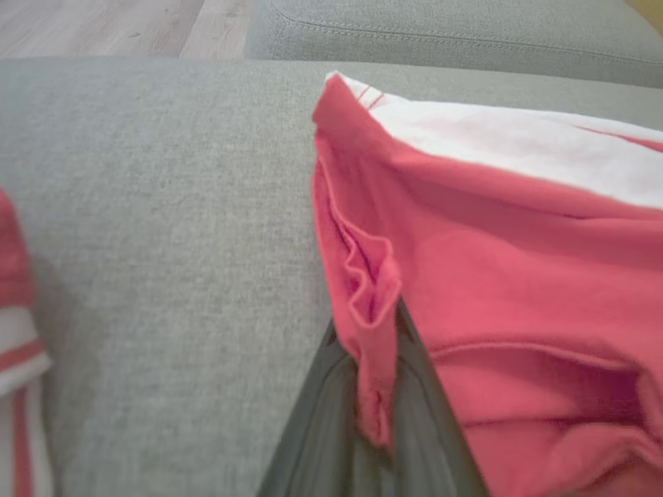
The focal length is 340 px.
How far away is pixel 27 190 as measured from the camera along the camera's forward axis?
130 mm

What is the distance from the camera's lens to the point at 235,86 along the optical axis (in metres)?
0.183

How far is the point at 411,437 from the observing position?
58 mm

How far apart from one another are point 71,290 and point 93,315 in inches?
0.49

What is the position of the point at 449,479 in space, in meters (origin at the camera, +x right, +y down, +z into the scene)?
(0.018, 0.036, 0.049)

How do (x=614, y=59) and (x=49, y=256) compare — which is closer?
(x=49, y=256)

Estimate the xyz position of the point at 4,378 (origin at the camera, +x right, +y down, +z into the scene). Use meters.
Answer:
(-0.065, 0.026, 0.069)

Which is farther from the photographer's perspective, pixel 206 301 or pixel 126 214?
pixel 126 214

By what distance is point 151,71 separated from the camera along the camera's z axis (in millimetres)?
194

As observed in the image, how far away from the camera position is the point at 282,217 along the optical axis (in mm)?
121

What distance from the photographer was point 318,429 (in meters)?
0.060

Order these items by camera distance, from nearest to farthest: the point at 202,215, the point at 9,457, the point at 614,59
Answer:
1. the point at 9,457
2. the point at 202,215
3. the point at 614,59

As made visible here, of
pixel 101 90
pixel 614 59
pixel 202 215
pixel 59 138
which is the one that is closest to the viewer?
pixel 202 215

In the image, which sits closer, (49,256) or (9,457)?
(9,457)

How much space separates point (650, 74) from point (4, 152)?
600 millimetres

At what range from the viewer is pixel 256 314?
0.097 metres

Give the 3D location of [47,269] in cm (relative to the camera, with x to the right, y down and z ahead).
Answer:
(-8.5, 0.6, 10.7)

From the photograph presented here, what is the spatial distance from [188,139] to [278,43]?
0.268m

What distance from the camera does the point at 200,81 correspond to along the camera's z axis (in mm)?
187

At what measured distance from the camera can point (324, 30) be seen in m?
0.345

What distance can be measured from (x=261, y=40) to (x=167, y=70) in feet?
0.731

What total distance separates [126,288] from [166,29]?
125.1 centimetres

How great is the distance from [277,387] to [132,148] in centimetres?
11.7
